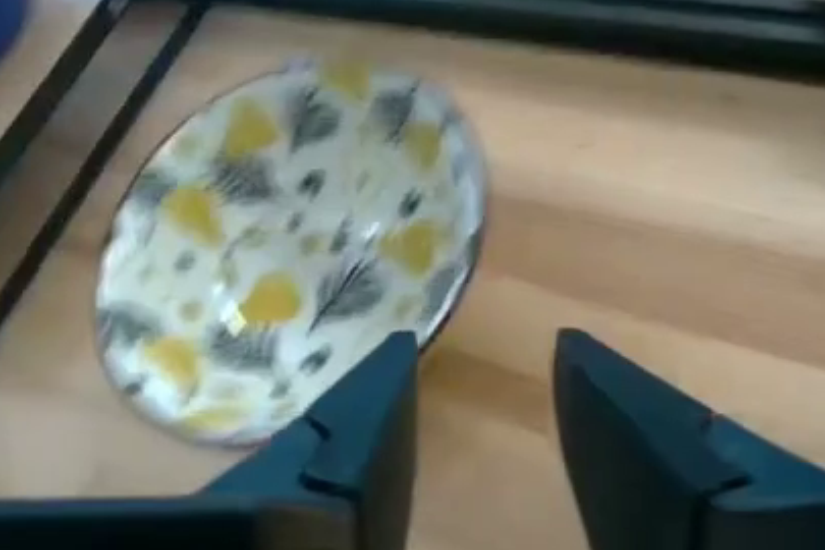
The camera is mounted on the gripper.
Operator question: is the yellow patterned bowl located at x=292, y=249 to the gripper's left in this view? Yes.
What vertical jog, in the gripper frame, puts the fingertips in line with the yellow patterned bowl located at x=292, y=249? 24 millimetres down.
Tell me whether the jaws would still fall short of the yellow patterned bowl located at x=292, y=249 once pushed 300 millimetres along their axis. No.
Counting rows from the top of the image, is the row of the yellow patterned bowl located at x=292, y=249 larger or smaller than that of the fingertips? Smaller.
